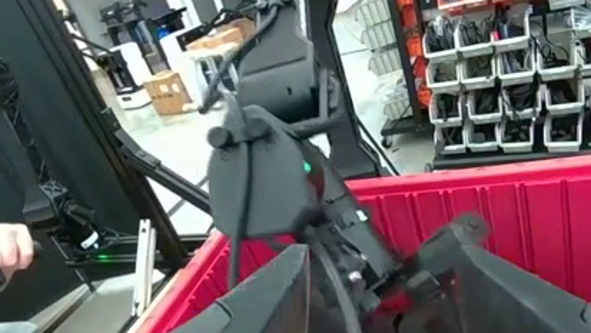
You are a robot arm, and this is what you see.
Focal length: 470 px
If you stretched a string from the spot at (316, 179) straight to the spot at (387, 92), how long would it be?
2852 mm
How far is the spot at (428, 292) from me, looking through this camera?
289 mm
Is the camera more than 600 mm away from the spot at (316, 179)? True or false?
false
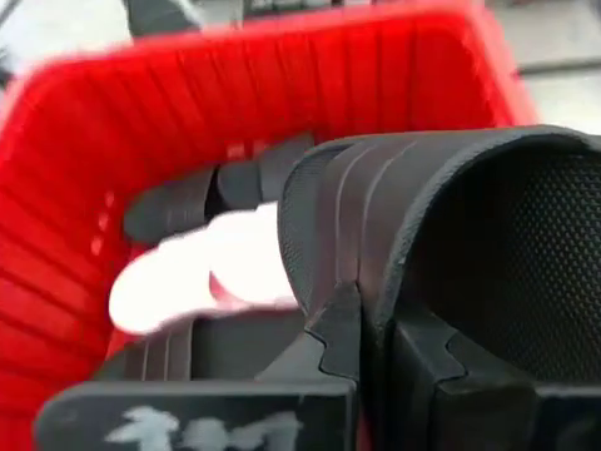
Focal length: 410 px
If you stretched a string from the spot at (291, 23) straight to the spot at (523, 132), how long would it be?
325 mm
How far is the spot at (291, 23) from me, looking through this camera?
363 mm
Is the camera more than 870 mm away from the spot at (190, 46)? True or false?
false
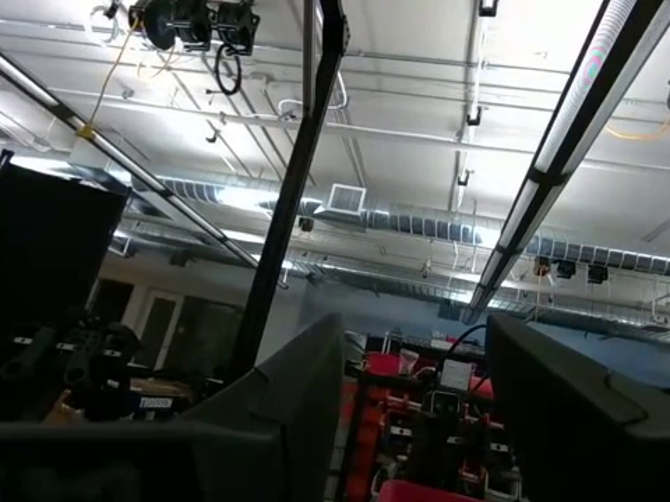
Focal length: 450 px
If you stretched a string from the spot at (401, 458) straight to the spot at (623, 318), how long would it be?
5134 mm
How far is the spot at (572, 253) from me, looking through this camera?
3623 mm
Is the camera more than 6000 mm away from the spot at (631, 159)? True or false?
false
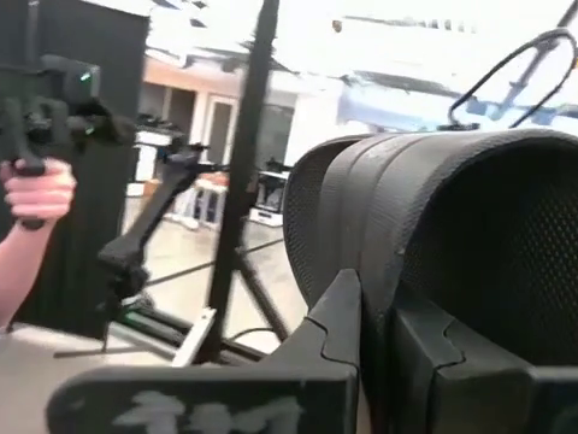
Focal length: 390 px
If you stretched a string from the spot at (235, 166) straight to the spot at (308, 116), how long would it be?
4342 mm
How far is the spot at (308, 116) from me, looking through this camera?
4873 mm
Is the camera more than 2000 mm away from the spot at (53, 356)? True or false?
false
